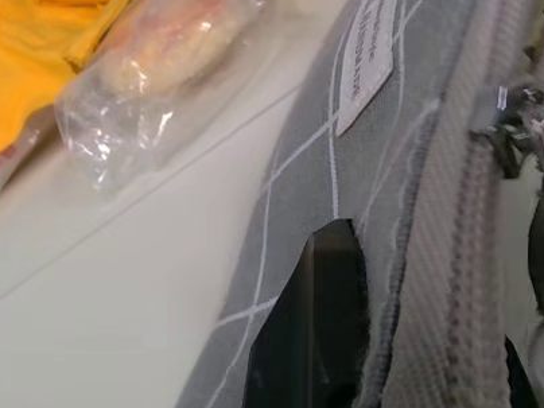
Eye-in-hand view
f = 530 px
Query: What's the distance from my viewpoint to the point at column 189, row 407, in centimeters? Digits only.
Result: 13.3
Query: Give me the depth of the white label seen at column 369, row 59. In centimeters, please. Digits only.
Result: 12.3
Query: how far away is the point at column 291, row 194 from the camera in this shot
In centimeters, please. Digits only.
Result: 14.0
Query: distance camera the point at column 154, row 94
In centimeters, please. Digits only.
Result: 30.2
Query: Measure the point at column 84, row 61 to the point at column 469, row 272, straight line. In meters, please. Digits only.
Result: 0.311
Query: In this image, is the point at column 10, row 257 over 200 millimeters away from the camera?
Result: Yep.
